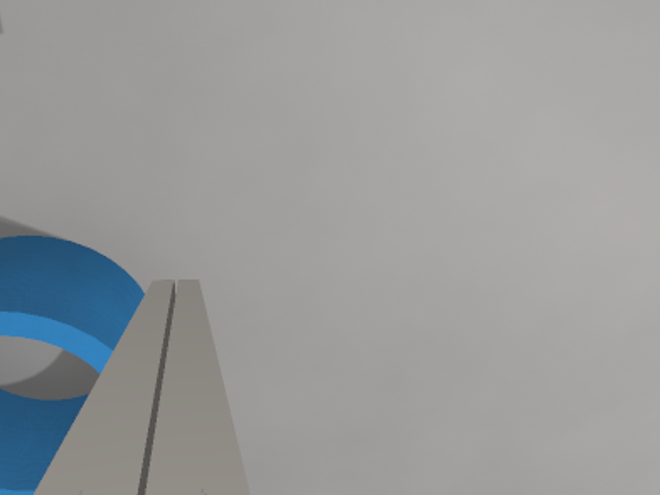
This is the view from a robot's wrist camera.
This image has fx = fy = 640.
Depth to the spot at pixel (x=605, y=351), please.
315 mm.
What distance separates the spot at pixel (x=393, y=386) from the camera?
305 mm.
Depth comparison between the spot at pixel (x=248, y=280) and the spot at pixel (x=396, y=443): which is farther?
The spot at pixel (x=396, y=443).
Distance, the spot at pixel (x=248, y=280) to the spot at pixel (x=396, y=443)?
122 mm.
The spot at pixel (x=5, y=445) is how far from the camera?
248 mm.
